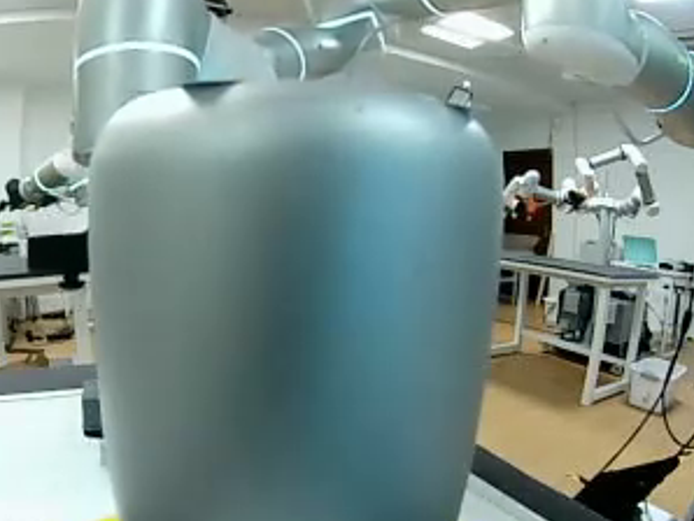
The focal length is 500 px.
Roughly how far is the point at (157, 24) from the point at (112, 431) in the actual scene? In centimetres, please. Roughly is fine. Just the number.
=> 33
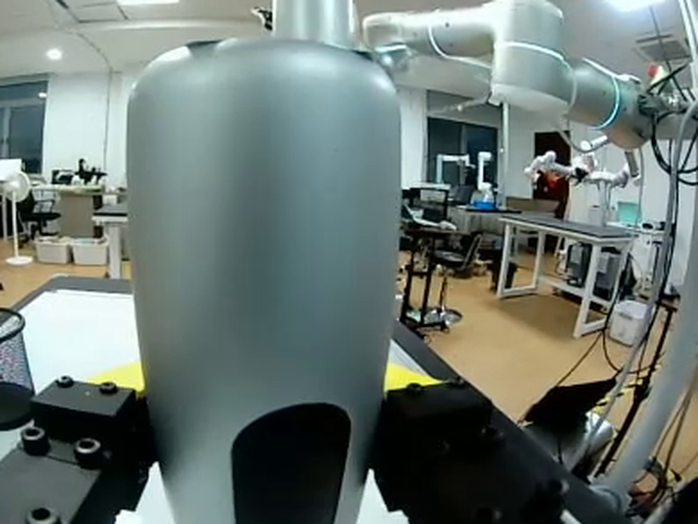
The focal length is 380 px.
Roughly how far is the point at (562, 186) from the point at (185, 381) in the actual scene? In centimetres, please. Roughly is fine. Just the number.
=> 668
